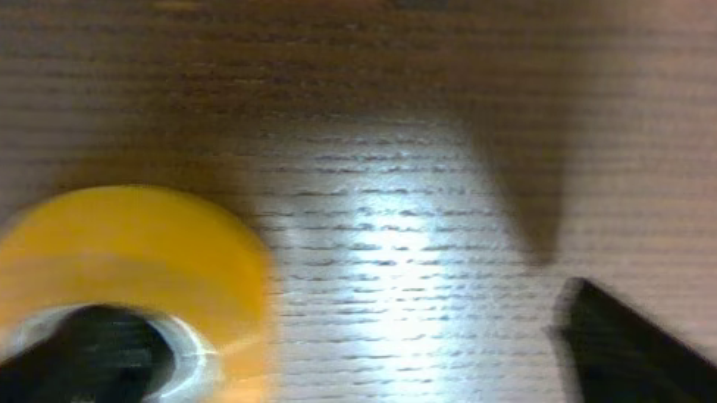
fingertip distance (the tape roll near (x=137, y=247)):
4.3 cm.
